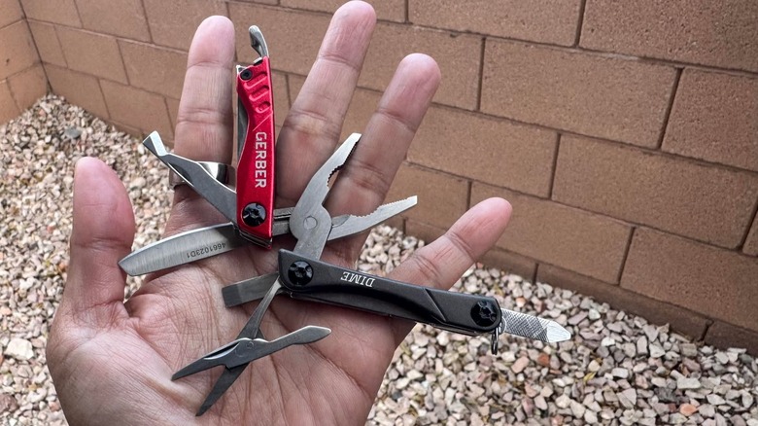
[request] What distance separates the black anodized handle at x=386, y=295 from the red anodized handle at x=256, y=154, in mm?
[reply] approximately 62mm
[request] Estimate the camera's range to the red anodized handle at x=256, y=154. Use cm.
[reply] approximately 28.4cm
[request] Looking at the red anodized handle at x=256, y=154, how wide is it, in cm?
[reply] approximately 1.1cm
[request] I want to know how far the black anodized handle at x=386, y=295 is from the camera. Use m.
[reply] approximately 0.270m
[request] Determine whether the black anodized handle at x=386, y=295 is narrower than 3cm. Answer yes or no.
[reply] yes
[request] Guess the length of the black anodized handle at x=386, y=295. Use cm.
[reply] approximately 6.9cm
